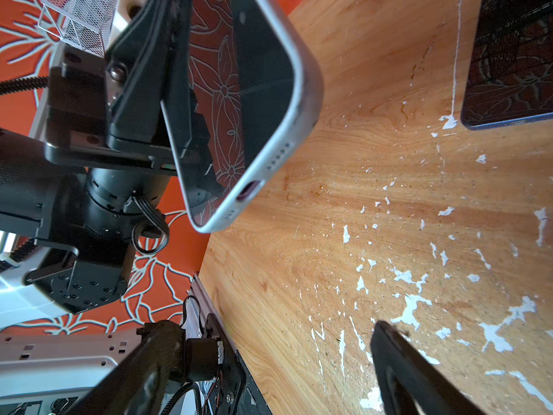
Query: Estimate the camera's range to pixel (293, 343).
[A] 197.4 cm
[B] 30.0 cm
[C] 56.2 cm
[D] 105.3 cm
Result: B
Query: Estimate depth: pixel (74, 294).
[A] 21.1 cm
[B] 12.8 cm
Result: A
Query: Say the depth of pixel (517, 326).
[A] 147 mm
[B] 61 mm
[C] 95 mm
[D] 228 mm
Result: A
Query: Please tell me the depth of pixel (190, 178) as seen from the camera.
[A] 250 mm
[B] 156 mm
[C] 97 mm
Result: C
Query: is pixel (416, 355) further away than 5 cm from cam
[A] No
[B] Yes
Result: B
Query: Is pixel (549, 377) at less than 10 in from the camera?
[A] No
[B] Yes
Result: B
